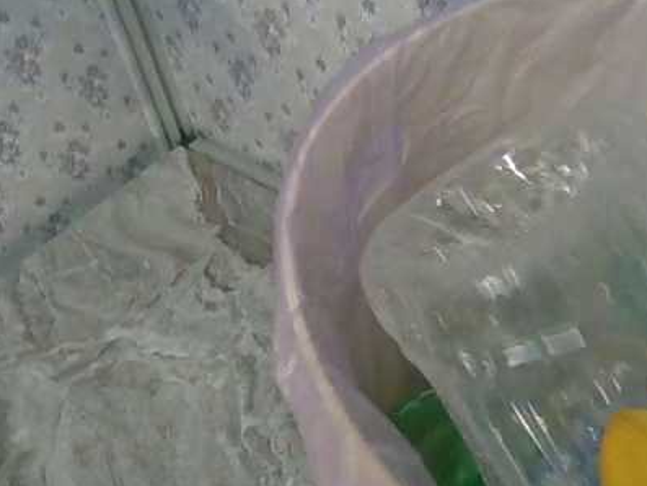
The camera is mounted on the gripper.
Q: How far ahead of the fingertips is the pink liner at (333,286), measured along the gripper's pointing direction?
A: Approx. 10.2cm
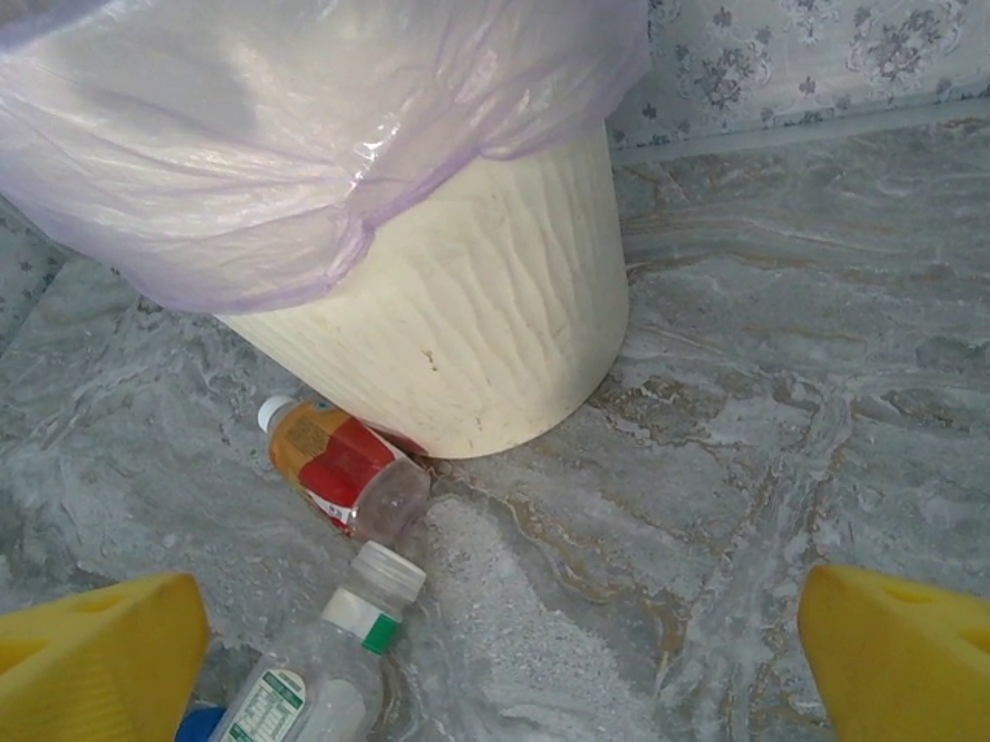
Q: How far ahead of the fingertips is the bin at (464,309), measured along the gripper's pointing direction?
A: Approx. 18.2cm
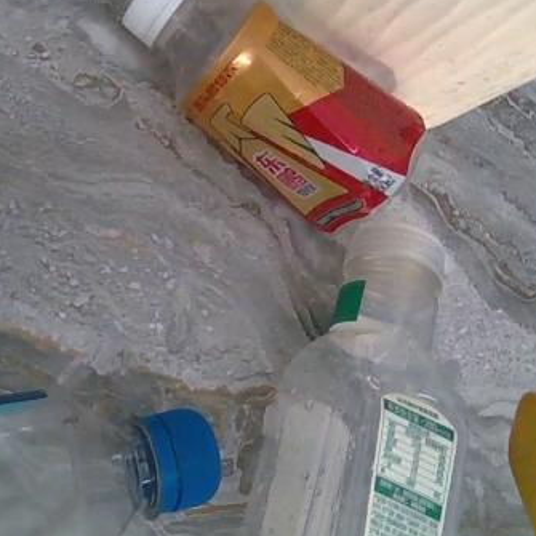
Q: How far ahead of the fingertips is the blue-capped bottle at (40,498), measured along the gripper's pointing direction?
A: Approx. 7.7cm
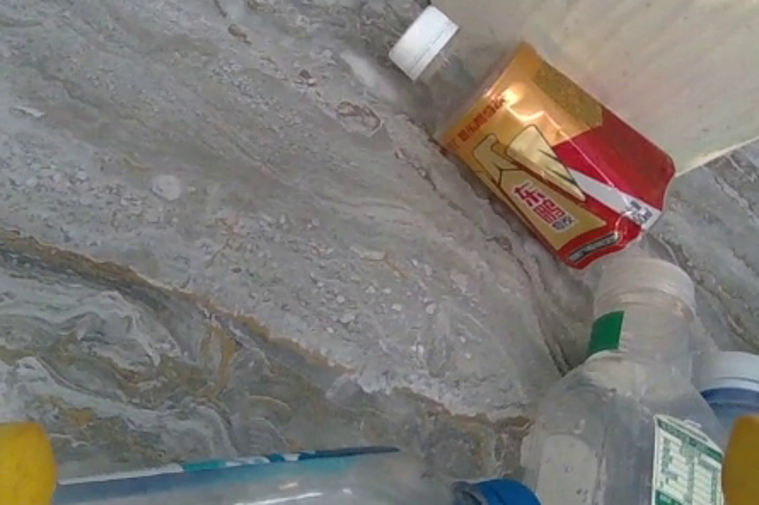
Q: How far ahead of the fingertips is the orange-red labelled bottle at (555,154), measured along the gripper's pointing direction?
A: Approx. 18.9cm
